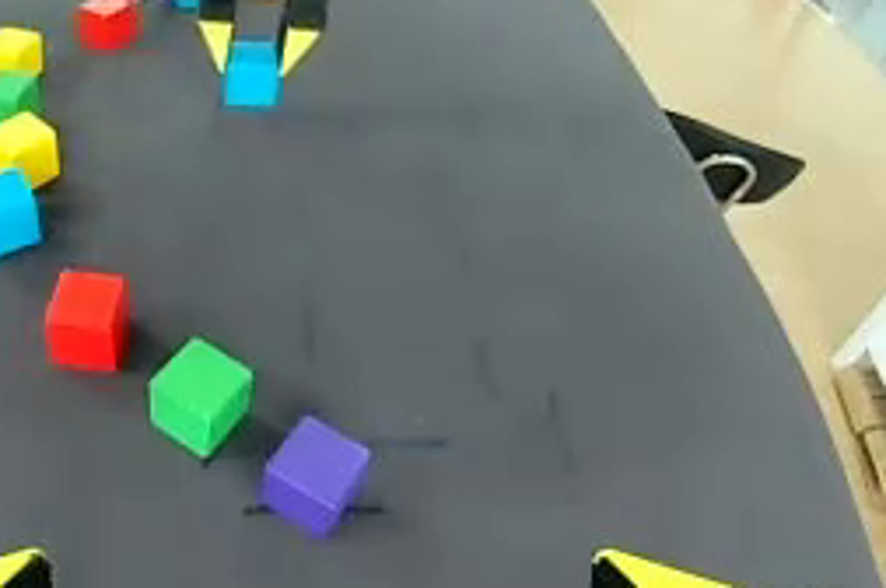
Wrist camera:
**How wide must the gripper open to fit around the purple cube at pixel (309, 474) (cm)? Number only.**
3.3

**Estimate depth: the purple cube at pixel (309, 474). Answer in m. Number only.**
0.263

